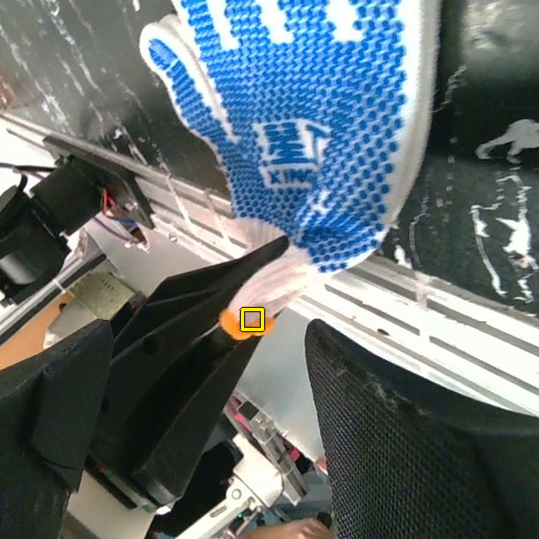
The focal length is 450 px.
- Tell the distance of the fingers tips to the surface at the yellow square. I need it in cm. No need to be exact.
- That's about 4 cm.
